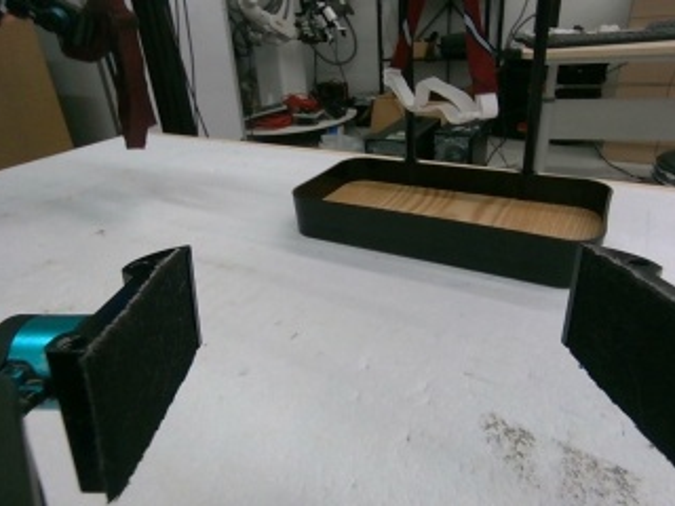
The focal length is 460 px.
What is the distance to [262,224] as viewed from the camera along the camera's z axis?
35.4 cm

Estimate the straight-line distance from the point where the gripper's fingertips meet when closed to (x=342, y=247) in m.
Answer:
0.20

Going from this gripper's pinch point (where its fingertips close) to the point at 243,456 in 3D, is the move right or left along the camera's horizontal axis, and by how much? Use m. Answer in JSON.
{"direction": "left", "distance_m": 0.043}

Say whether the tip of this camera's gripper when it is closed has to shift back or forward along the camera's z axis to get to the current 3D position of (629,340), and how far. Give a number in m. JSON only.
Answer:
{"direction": "back", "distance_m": 0.030}

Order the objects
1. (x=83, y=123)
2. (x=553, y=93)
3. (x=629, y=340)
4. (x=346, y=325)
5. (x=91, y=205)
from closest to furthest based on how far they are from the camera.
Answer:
(x=629, y=340), (x=346, y=325), (x=91, y=205), (x=553, y=93), (x=83, y=123)

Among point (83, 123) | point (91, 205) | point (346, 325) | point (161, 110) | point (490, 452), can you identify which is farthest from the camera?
point (83, 123)

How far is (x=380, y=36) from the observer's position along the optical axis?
3.09m

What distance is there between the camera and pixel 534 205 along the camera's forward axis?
324 millimetres

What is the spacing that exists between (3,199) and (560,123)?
174.6 cm

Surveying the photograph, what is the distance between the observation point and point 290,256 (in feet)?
1.01

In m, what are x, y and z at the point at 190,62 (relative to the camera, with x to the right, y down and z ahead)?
(-0.720, -0.938, 2.234)

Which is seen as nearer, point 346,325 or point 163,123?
point 346,325

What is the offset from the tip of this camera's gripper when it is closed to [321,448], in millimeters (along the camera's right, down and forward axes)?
(-14, 67, 59)

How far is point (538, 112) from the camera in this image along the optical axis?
1.019 ft

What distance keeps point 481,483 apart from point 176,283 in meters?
0.13

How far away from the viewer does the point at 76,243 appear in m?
0.35

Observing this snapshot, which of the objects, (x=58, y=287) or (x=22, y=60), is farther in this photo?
(x=22, y=60)

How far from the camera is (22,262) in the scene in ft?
1.08

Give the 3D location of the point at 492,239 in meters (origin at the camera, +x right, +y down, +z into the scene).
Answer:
(0.086, -0.008, 0.257)

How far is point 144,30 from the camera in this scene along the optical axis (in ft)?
4.30

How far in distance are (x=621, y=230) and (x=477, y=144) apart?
1542 mm

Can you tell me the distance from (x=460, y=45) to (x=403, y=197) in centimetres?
266.2

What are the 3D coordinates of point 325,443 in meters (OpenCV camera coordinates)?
(-0.004, 0.072, 0.173)

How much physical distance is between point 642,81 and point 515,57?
2.162 feet

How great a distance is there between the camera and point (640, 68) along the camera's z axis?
1981mm

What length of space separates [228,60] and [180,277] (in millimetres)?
2615

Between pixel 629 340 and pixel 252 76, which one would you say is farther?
pixel 252 76
